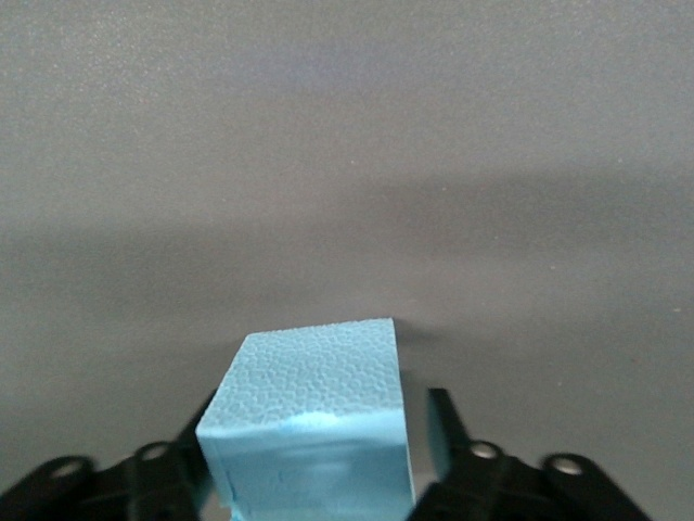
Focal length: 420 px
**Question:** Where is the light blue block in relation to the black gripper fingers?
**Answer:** The light blue block is between the black gripper fingers.

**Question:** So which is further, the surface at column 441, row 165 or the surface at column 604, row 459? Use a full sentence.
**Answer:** Between the surface at column 604, row 459 and the surface at column 441, row 165, the one that lies farther from the camera is the surface at column 604, row 459.

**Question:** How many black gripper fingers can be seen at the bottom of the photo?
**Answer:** Two

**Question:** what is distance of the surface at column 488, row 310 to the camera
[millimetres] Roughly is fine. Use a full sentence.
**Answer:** Relative to the camera, the surface at column 488, row 310 sits at a depth of 167 mm.

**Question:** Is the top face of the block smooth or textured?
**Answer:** Textured, with a bumpy pattern

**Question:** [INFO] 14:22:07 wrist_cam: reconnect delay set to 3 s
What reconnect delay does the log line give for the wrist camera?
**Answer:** 3 s

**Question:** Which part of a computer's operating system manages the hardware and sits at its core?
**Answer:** The kernel

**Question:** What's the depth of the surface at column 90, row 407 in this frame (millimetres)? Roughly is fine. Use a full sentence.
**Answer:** The depth of the surface at column 90, row 407 is 179 mm.

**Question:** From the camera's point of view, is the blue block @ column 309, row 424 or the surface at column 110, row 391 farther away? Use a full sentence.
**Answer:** Measured from the camera, the farther of the surface at column 110, row 391 and the blue block @ column 309, row 424 is the surface at column 110, row 391.

